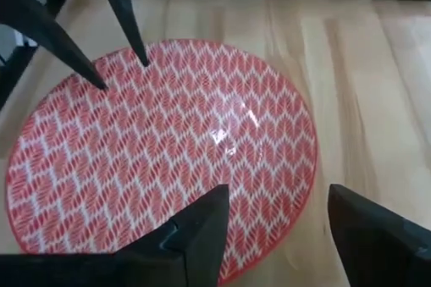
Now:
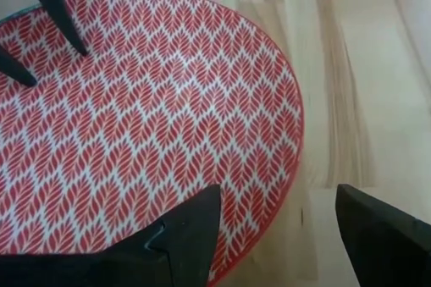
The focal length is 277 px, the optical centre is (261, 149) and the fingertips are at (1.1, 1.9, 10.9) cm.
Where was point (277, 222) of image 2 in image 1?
[304, 219]
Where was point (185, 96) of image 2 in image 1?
[226, 124]
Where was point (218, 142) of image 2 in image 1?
[253, 160]
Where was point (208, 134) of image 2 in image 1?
[245, 154]
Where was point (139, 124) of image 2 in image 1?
[193, 145]
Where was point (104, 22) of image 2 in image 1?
[159, 64]
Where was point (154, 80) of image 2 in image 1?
[201, 111]
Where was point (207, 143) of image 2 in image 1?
[245, 161]
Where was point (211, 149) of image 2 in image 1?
[248, 165]
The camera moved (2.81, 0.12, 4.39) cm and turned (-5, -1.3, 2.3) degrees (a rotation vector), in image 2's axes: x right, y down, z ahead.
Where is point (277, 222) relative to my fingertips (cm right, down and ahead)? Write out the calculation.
In image 1: (304, 219)
Lens distortion: small
Without the rotation = (304, 219) rotated by (5, 1.3, -2.3) degrees = (312, 192)
Parallax in x = 312 - 277 = 35 px
Pixels from centre = 312 - 261 = 51 px
Depth = (focal length * move right - pixels from centre * move ahead) / parallax = (277 * 2.81 - 51 * 4.39) / 35 = (778.37 - 223.89) / 35 = 554.48 / 35 = 15.8 cm
Right of the camera = (x - centre x) * depth / focal length = (277 - 261) * 15.8 / 277 = 0.9 cm
Down from the camera = (y - centre y) * depth / focal length = (222 - 149) * 15.8 / 277 = 4.2 cm
Offset = (right, down, depth) - fingertips = (0.9, 4.2, 15.8) - (1.1, 1.9, 10.9) = (-0.2, 2.3, 4.9) cm
Between the fingers? no
